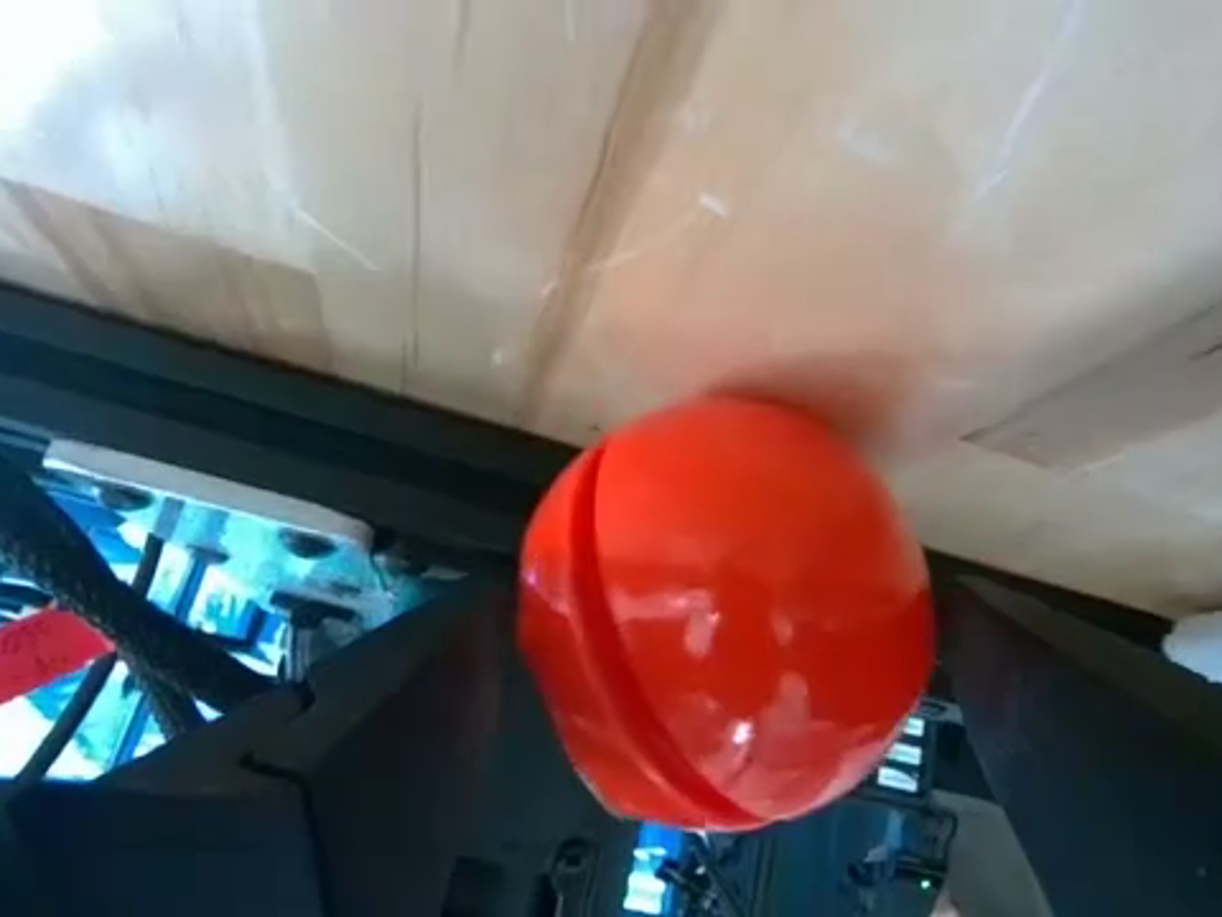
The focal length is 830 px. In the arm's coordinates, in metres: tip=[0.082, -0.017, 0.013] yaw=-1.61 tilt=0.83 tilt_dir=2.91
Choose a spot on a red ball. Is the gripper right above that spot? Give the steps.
Red ball: at (726, 612)
Where the gripper would land: (759, 414)
Gap right in the picture ≈ -0.001 m
Gap up in the picture ≈ 0.020 m (measured in the arm's xy plane; from this camera angle, the point appears below the landing spot)
Picture right, in the arm's axes = (cos(yaw), sin(yaw)) = (cos(-1.61), sin(-1.61)) = (-0.039, -0.999)
Picture up, in the arm's axes = (-sin(yaw), cos(yaw)) = (0.999, -0.039)
Move = gap right * picture right + gap up * picture up = -0.001 * (-0.039, -0.999) + 0.020 * (0.999, -0.039) = (0.020, 0.000) m
Target = tip + move = (0.082, -0.017) + (0.020, 0.000) = (0.102, -0.017) m
Length of the move = sqrt(0.020^2 + 0.000^2) = 0.02000 m
Lined up (within 0.02 m)? 0.02000 >= 0.02, so no
